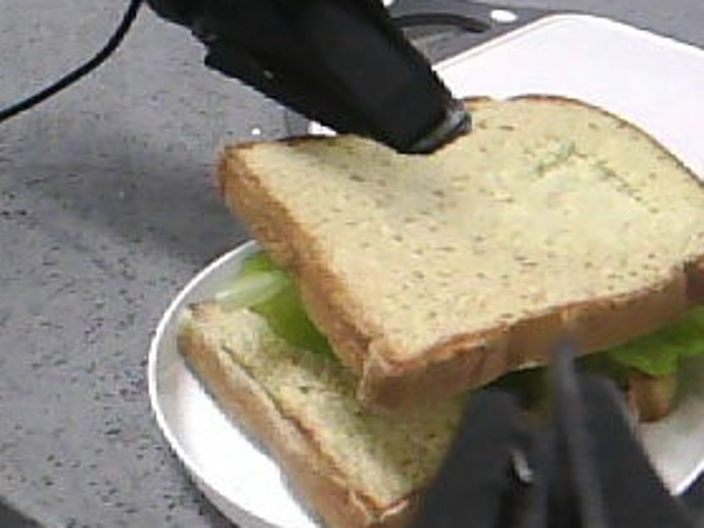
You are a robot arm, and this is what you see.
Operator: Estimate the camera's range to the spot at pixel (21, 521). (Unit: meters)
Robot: Around 0.375 meters.
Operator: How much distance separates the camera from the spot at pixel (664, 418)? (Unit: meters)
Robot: It's about 0.390 meters away.
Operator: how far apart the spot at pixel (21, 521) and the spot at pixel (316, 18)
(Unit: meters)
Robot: roughly 0.165 meters
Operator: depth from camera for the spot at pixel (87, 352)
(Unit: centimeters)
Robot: Estimated at 43.5 centimeters.
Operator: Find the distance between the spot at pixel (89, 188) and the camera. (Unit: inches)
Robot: I'd say 20.9 inches.
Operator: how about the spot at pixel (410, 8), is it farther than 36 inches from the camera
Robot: No.
